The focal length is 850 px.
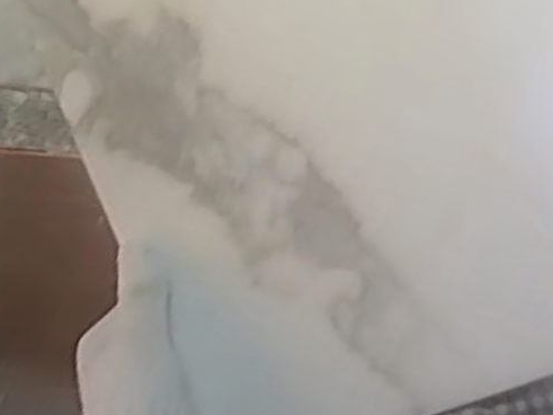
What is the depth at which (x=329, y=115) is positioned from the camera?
462 mm

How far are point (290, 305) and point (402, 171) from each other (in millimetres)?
98

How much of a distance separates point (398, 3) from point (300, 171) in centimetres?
10.6

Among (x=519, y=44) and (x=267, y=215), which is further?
(x=267, y=215)

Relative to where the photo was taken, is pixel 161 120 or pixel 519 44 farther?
pixel 161 120

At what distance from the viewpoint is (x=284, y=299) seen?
1.601 feet

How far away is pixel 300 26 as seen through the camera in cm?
45.3

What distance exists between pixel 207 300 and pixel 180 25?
0.494 ft

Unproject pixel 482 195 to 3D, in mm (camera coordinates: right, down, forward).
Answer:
(112, -6, 452)

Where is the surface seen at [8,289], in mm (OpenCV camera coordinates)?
(-385, 116, 1385)

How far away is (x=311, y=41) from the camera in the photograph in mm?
455

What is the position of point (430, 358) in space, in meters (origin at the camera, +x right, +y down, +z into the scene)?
(0.087, 0.084, 0.477)

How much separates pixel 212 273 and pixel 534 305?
178mm

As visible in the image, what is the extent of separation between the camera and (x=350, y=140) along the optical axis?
0.464 m

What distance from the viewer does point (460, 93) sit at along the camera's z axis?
0.448m

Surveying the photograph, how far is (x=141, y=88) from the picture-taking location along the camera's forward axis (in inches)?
18.85

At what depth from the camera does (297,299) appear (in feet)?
1.600

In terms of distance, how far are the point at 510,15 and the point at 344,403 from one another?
0.236 meters

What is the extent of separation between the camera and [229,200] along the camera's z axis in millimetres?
482

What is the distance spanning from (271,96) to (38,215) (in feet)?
3.275
